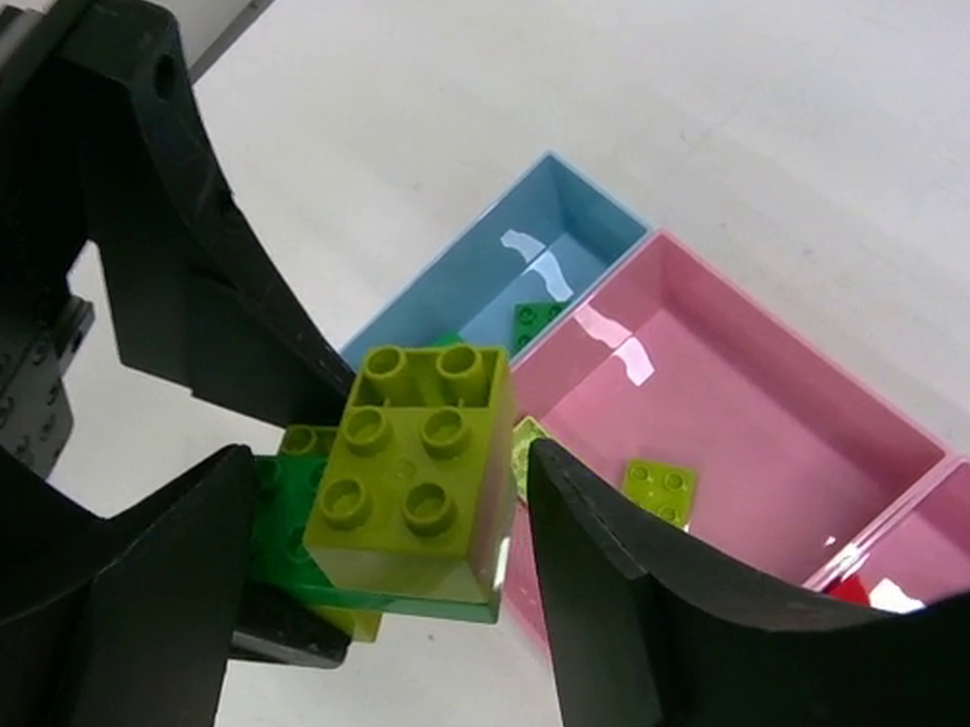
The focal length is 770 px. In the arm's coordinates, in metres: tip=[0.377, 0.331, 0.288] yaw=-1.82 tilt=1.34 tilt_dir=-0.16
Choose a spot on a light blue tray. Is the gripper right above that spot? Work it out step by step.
Light blue tray: at (558, 228)
Spot straight below the gripper: (389, 458)
Error right in the picture ≈ 0.004 m
Error up in the picture ≈ 0.207 m
Picture right, in the arm's axes = (cos(yaw), sin(yaw)) = (cos(-1.82), sin(-1.82)) = (-0.247, -0.969)
Picture up, in the arm's axes = (-sin(yaw), cos(yaw)) = (0.969, -0.247)
Move = error right × picture right + error up × picture up = 0.004 × (-0.247, -0.969) + 0.207 × (0.969, -0.247) = (0.200, -0.055) m
Target = tip + move = (0.377, 0.331) + (0.200, -0.055) = (0.577, 0.276) m
Length of the move = √(0.200² + (-0.055)²) = 0.207 m
Lined up (within 0.02 m)? 0.207 ≥ 0.02, so no
